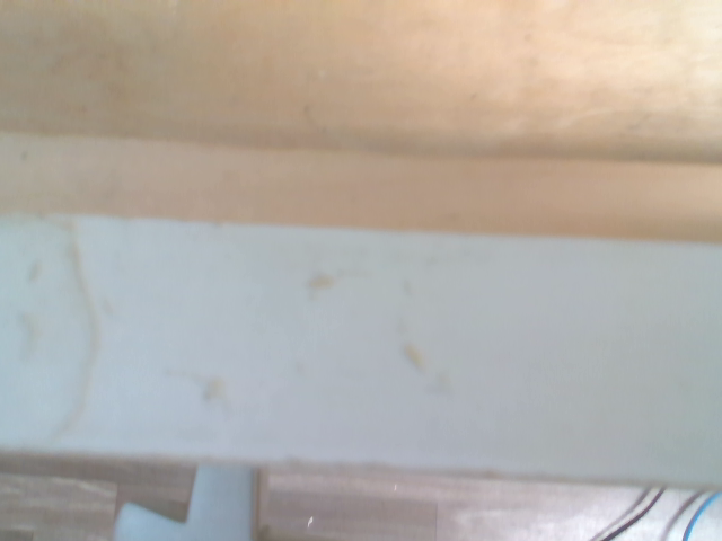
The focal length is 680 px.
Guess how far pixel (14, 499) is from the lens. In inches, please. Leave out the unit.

33.3

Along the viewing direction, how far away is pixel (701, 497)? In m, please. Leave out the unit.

0.833

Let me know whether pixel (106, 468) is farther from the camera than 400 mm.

yes

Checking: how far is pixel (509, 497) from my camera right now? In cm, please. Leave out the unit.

83.6

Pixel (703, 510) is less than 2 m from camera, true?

yes

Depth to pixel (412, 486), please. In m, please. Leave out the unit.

0.839

